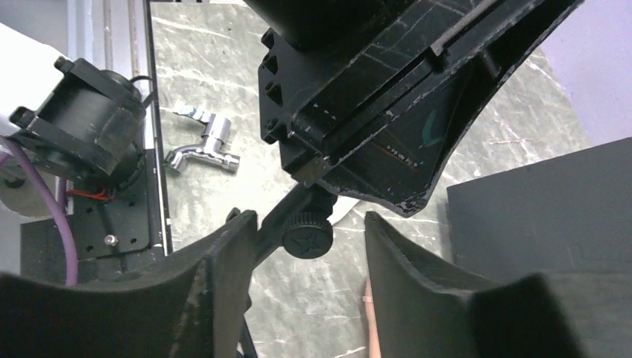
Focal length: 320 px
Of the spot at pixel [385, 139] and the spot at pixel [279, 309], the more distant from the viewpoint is the spot at pixel [279, 309].
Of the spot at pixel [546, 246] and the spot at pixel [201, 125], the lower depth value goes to the spot at pixel [546, 246].
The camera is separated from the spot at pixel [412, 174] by 13.5cm.
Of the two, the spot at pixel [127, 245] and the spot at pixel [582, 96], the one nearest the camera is the spot at pixel [127, 245].
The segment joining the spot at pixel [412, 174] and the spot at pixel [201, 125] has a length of 33.7cm.
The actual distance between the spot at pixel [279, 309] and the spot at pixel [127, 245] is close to 17.5cm.
